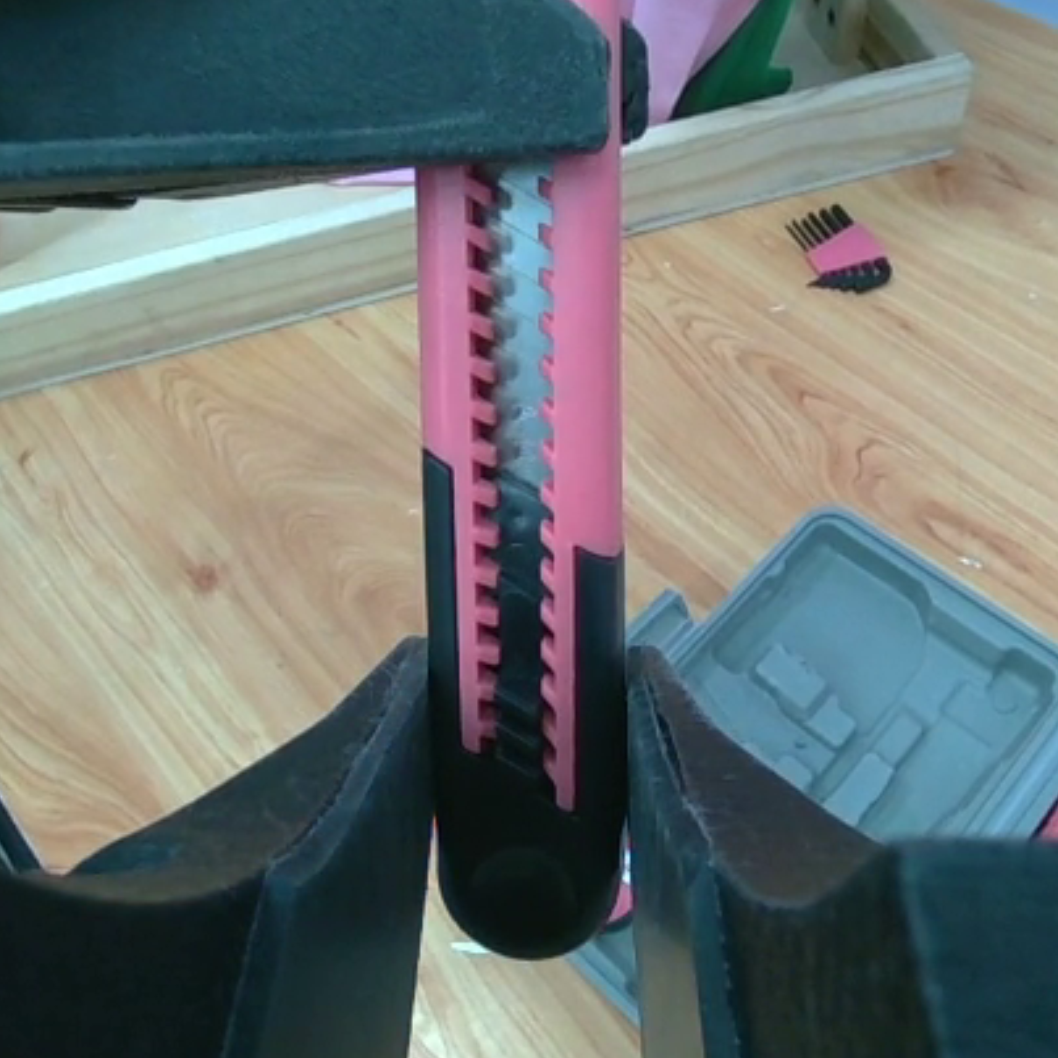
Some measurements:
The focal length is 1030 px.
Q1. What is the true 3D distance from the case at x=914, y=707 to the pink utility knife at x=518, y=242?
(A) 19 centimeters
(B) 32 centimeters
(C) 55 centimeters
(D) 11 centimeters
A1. B

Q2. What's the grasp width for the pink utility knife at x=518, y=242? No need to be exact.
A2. 2 centimeters.

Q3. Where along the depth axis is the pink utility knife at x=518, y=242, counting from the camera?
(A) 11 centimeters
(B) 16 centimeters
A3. A

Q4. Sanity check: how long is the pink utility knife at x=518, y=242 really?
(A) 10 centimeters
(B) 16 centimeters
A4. A

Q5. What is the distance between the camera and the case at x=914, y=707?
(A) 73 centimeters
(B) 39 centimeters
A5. B

